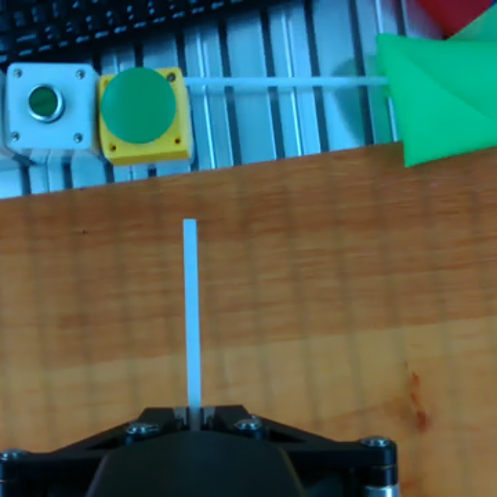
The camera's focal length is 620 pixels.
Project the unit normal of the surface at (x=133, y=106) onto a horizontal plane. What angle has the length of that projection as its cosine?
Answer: 87°
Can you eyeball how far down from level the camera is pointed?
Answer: 87°
